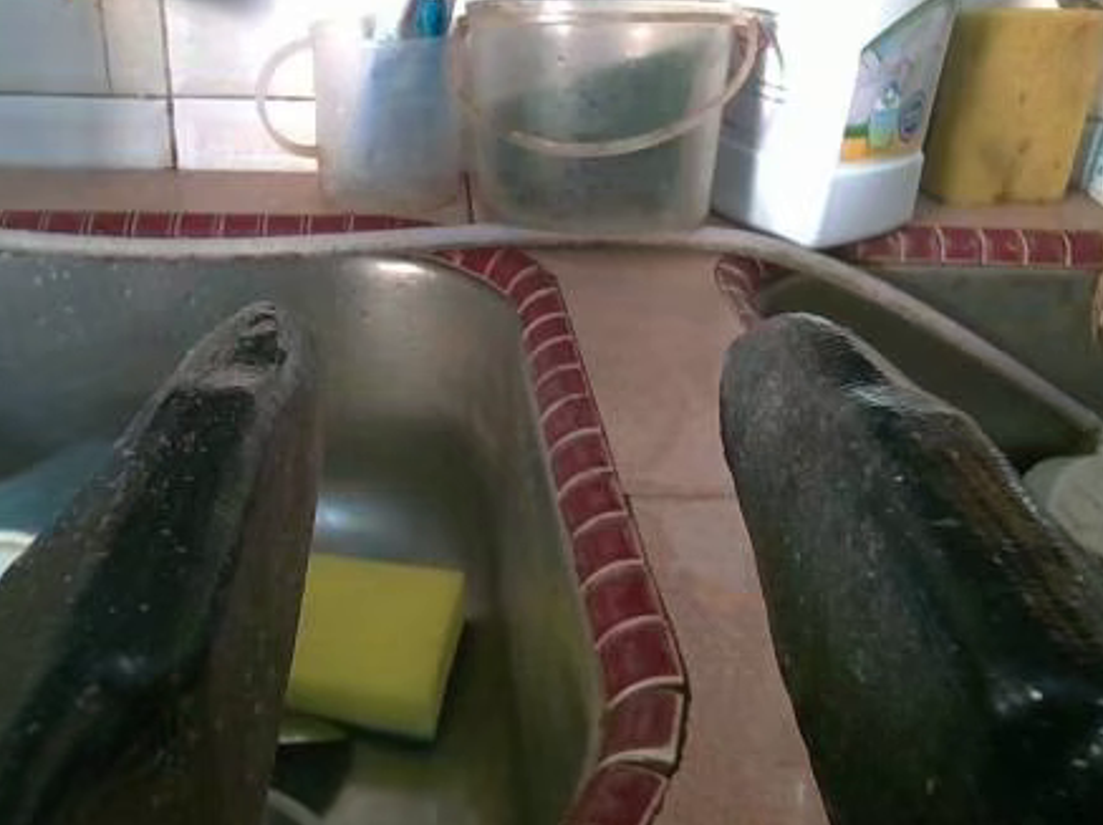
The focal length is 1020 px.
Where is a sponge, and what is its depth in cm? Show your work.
Position in the image: (377, 637)
Edge pixels: (364, 727), (390, 563)
Span in the image = √((390 − 364)² + (727 − 563)²) = 166 px
Physical span ≈ 6.8 cm
Depth = focal length × physical span / span in the image = 1020 × 6.8 / 166 = 41.8 cm
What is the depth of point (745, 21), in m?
0.408
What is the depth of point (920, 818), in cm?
6.4
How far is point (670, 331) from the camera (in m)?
0.367
